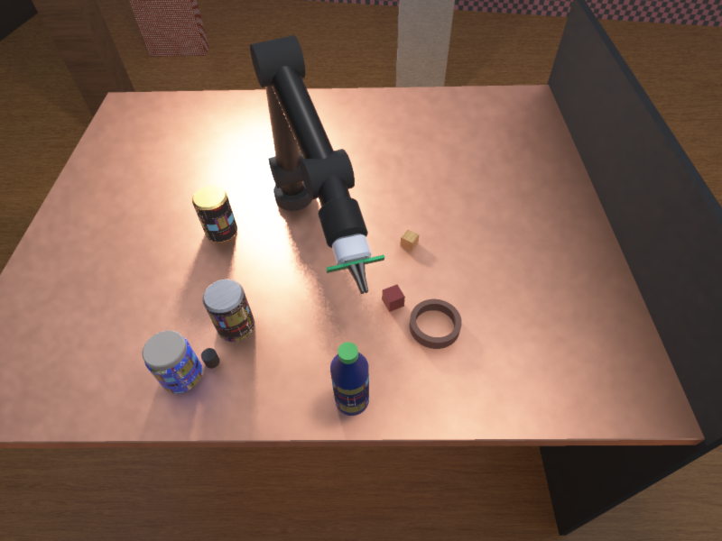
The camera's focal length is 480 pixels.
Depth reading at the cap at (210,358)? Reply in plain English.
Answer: Its depth is about 87.1 cm.
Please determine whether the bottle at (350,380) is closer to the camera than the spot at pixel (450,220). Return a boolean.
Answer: True
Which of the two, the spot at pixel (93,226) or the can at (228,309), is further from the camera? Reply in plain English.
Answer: My answer is the spot at pixel (93,226).
